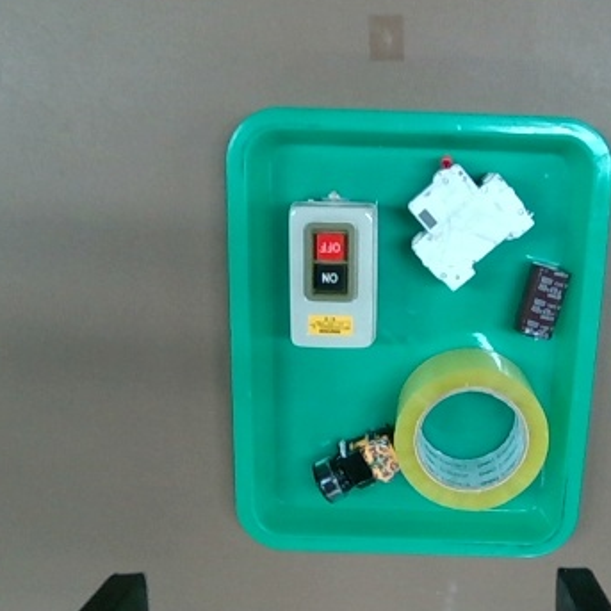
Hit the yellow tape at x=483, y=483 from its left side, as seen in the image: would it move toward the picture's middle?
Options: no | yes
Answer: no
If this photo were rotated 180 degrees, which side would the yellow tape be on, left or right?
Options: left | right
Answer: left
